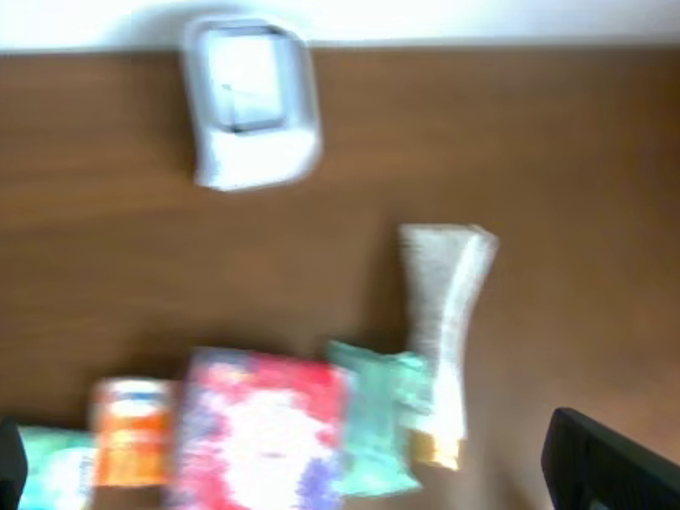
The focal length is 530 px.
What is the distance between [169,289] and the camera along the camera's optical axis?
431 millimetres

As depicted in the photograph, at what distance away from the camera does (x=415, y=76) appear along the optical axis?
592 mm

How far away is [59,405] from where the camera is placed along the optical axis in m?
0.378

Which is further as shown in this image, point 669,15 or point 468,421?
point 669,15

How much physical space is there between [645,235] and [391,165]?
0.357 meters

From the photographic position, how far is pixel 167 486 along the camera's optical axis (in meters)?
0.395

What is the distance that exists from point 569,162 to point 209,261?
456mm

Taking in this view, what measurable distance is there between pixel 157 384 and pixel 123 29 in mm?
301

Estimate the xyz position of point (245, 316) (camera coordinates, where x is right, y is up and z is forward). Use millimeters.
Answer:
(-84, -54, 453)

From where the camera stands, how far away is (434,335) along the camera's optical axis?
1.579 feet

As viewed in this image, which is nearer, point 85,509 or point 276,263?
point 85,509

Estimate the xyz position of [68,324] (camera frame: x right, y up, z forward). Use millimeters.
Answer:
(-213, -55, 392)

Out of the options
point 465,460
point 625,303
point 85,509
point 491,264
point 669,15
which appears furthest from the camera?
point 669,15

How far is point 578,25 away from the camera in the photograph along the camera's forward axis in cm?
67.4

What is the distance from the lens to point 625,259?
66.3 cm

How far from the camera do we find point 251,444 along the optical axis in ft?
1.234

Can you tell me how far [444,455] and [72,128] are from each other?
16.64 inches

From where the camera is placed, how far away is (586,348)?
1.987ft

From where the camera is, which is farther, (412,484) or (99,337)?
(412,484)

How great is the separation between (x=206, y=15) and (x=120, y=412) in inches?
13.25

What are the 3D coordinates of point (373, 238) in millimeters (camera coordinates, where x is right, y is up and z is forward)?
(31, 16, 523)

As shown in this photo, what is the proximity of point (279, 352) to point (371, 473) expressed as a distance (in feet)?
0.411

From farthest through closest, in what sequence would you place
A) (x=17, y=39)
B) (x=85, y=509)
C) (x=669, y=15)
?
(x=669, y=15), (x=17, y=39), (x=85, y=509)
